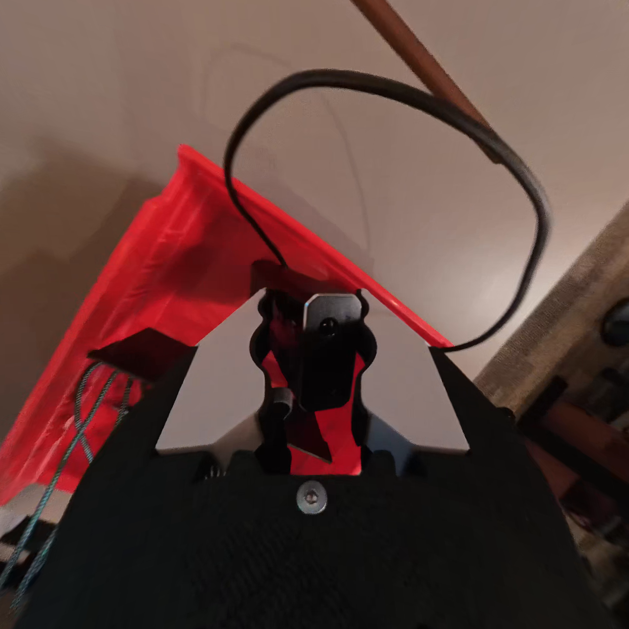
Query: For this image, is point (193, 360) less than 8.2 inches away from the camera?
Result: yes
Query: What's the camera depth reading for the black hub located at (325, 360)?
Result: approximately 4.3 inches
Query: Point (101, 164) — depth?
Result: approximately 8.5 inches
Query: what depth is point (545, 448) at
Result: approximately 46.5 inches
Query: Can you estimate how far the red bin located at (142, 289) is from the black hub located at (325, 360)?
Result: approximately 6.0 inches
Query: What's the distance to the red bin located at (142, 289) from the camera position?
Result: approximately 7.4 inches
